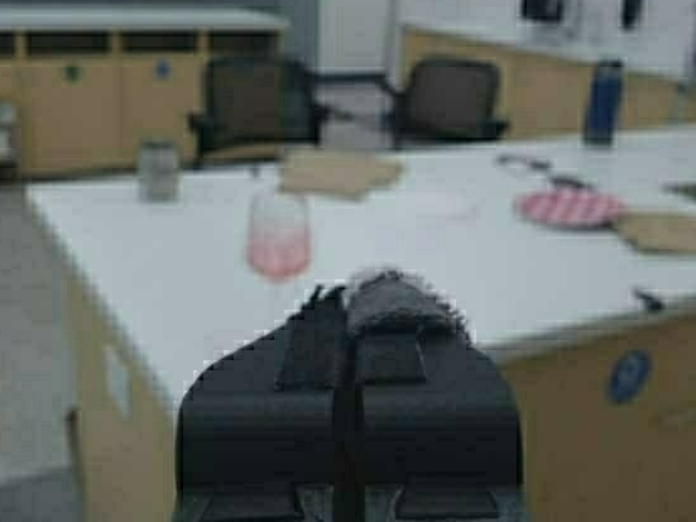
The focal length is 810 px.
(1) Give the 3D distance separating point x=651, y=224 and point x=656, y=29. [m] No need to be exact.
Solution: 3.6 metres
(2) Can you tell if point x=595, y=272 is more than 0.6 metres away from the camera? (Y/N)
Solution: Y
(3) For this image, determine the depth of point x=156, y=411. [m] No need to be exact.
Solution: 1.0 metres
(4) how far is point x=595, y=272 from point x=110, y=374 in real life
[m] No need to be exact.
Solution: 0.8 metres
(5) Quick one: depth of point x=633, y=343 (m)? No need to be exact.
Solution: 1.3 metres
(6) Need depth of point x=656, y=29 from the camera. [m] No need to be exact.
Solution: 4.7 metres
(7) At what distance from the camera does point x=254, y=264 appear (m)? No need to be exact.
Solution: 0.9 metres
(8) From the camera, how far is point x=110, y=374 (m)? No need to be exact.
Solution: 1.2 metres
